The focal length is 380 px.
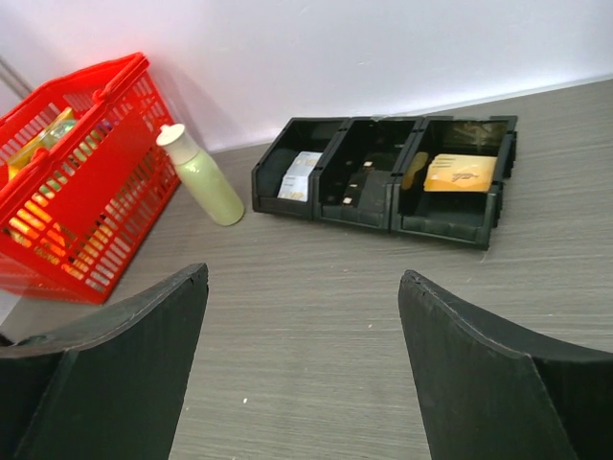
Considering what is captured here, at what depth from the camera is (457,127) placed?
0.518 meters

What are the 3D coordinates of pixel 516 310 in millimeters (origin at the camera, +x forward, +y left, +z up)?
(395, -222, -85)

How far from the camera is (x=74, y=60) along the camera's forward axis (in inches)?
30.77

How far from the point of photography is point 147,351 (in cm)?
9.5

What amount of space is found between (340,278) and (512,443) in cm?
43.1

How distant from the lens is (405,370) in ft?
1.303

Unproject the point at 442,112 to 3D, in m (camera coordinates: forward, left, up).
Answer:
(0.655, -0.235, 0.205)

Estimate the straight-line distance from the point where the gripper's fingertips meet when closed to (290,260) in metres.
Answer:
0.405

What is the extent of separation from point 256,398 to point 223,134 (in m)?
0.609

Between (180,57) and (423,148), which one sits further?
(180,57)

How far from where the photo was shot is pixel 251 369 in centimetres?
46.3

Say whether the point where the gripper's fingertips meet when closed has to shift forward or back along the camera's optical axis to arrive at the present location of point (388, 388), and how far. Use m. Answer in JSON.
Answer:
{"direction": "forward", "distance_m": 0.243}

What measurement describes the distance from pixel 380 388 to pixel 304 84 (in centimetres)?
55.7

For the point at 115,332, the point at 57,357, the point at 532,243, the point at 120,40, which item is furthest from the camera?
the point at 120,40

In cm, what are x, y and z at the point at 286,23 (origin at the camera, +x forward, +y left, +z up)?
(63.3, 3.6, 35.0)

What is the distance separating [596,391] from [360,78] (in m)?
0.704

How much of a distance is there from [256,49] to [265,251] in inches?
14.80

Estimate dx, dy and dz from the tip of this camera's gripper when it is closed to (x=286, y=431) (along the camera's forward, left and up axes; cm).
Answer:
(25.2, 2.0, -19.9)

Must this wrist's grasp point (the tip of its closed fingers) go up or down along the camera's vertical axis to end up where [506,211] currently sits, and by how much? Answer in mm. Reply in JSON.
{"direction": "up", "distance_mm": 41}

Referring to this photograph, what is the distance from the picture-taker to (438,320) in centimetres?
10.5

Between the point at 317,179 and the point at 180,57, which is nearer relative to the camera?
the point at 317,179

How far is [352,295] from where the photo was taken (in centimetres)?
47.7

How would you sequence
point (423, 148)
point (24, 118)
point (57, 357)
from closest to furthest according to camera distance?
point (57, 357)
point (423, 148)
point (24, 118)

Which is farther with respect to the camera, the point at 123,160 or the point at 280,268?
the point at 123,160

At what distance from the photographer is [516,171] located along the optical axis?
1.686 ft

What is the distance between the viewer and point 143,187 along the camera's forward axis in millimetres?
717

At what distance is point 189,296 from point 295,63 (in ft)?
2.134
